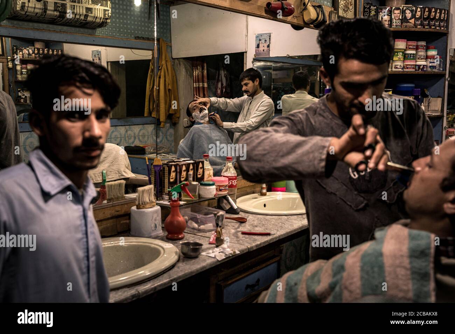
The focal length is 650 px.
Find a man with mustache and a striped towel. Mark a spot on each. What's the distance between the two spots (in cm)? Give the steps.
Man with mustache: at (331, 135), depth ≈ 198.2 cm
Striped towel: at (365, 272), depth ≈ 165.2 cm
Offset in the image plane ≈ 36.5 cm
Depth offset = 198.2 − 165.2 = 33.0 cm
Straight-line distance = √(offset in the image plane² + depth offset²) = √(36.5² + 33.0²) = 49.2 cm
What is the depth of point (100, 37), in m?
2.660
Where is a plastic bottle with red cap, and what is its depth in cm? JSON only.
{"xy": [230, 177], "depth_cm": 307.2}
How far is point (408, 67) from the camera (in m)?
4.010
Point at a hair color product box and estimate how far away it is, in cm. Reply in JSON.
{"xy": [168, 178], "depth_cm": 276.8}
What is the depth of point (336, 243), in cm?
197.1
